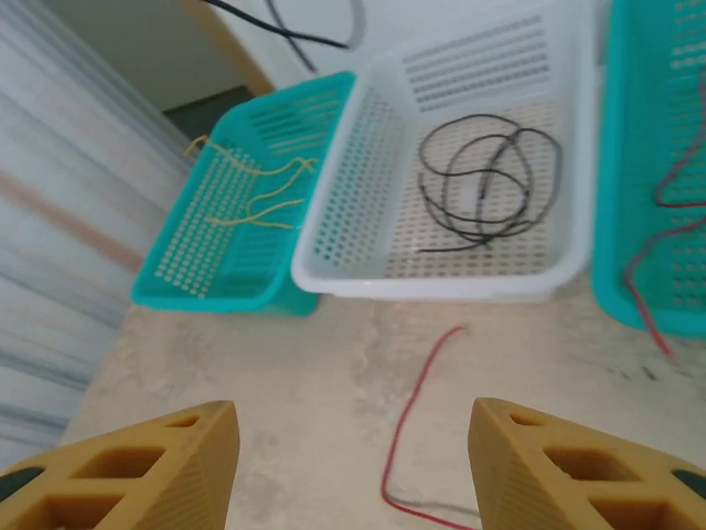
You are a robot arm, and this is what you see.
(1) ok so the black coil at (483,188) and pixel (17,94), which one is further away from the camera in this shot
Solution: Pixel (17,94) lies farther out.
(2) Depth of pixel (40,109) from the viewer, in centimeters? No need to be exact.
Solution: I'd estimate 69 cm.
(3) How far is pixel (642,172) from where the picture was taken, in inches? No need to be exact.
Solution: It's roughly 14 in from the lens.
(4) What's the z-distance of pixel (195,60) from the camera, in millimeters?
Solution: About 2788 mm from the camera.
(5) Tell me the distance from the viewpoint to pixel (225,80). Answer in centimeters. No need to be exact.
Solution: I'd estimate 288 cm.
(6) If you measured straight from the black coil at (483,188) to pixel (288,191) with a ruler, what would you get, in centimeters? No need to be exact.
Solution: About 32 cm, straight-line.
